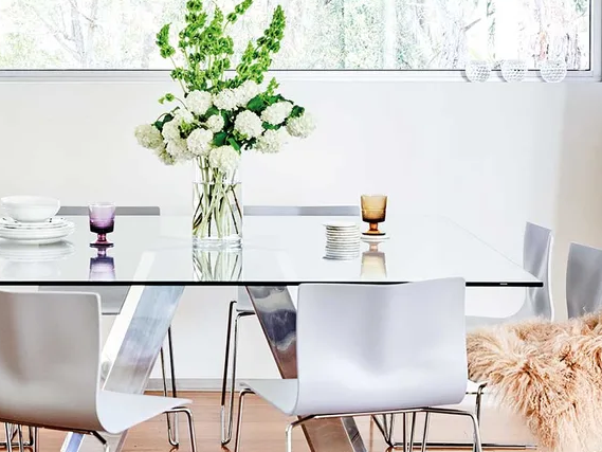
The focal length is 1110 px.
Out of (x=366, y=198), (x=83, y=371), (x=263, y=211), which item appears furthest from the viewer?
(x=263, y=211)

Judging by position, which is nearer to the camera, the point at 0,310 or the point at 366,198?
the point at 0,310

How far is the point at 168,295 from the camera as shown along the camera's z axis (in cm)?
348

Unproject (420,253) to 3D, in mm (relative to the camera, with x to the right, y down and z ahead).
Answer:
(351, 82, 3317)

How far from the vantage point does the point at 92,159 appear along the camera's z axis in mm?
4659

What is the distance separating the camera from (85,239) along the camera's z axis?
345 cm

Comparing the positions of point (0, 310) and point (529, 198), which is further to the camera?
point (529, 198)

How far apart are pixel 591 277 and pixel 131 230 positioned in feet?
4.85

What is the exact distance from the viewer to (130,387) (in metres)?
3.14

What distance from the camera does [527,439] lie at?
4092 mm

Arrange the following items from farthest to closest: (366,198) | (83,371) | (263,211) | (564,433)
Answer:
(263,211), (366,198), (564,433), (83,371)

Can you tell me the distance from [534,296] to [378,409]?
1.38m

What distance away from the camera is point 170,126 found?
3.26 m

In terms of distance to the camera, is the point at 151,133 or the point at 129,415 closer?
the point at 129,415

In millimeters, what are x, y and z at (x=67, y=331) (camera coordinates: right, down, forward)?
(-529, 239, 2481)

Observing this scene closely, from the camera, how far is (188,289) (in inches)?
185

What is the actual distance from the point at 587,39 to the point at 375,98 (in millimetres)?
936

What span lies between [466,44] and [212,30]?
5.99 feet

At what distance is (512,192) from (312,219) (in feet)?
3.60

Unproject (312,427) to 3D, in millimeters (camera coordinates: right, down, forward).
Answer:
(33, 573, 3165)

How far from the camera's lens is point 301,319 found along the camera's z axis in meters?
2.62

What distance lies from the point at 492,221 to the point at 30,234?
7.14ft

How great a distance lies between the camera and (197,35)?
10.6 ft
